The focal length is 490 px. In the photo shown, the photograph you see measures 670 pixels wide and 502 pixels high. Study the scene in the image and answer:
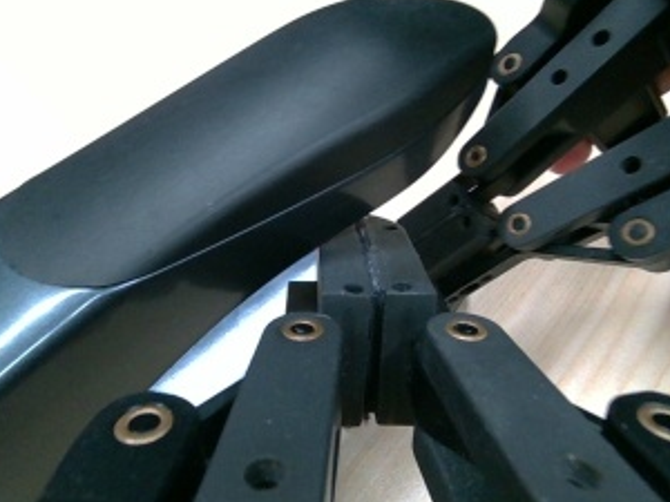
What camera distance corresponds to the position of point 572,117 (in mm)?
109

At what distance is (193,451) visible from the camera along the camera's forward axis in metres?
0.06

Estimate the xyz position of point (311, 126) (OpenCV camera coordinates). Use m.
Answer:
(-0.004, -0.019, 0.073)

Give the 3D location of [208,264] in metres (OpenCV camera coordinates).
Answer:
(-0.018, 0.002, 0.067)

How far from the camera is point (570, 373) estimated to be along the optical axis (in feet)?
0.49

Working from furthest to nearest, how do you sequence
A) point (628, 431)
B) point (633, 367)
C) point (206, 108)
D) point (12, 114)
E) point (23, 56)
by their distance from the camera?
point (23, 56)
point (12, 114)
point (633, 367)
point (206, 108)
point (628, 431)

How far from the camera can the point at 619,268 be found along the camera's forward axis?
174 mm

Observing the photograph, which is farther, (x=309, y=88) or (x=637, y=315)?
(x=637, y=315)

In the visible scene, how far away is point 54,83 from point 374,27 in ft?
0.72

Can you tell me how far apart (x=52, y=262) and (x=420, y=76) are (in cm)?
6.2

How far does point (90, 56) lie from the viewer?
0.26 m

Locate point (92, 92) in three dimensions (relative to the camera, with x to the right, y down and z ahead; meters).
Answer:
(-0.120, -0.079, 0.237)

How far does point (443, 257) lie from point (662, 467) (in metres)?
0.07

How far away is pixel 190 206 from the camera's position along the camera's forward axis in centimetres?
6.5

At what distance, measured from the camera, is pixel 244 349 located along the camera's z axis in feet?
0.46

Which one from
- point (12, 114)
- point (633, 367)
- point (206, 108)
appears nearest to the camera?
point (206, 108)

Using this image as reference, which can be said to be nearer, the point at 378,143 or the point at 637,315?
the point at 378,143

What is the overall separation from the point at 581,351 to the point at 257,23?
0.806 feet

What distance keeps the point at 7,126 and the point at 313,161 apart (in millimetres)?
214

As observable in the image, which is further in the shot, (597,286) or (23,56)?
(23,56)

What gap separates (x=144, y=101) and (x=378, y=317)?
0.662ft

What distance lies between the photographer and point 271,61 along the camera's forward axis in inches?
3.23

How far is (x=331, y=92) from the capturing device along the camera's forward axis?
7.7 cm
